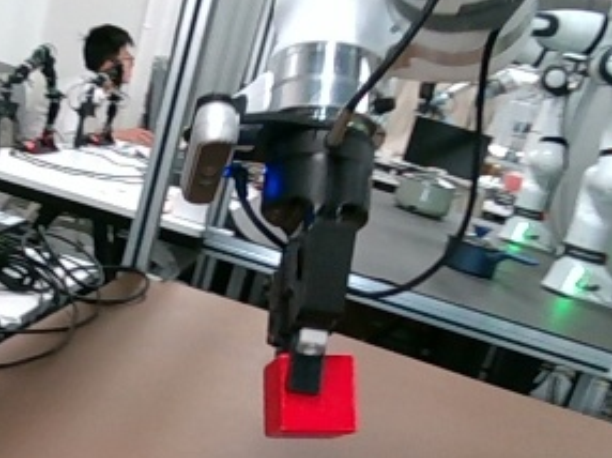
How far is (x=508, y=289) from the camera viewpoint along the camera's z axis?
8.275 ft

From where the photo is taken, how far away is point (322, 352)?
1.714ft

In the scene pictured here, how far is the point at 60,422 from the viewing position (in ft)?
2.62

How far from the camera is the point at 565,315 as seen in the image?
2.39 meters

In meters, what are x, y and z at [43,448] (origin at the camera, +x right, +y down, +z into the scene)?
(-0.245, 0.205, 0.736)

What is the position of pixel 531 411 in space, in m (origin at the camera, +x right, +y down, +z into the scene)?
(0.344, 0.286, 1.325)

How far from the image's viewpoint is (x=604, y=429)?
134.7 centimetres

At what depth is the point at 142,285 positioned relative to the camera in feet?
4.55

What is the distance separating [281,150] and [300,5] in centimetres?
10.3

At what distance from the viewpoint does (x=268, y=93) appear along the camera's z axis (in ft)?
1.85

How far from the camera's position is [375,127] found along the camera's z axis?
1.804 ft

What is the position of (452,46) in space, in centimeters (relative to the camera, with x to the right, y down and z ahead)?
(8.9, -11.3, 56.5)

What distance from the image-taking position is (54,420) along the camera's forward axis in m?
0.80
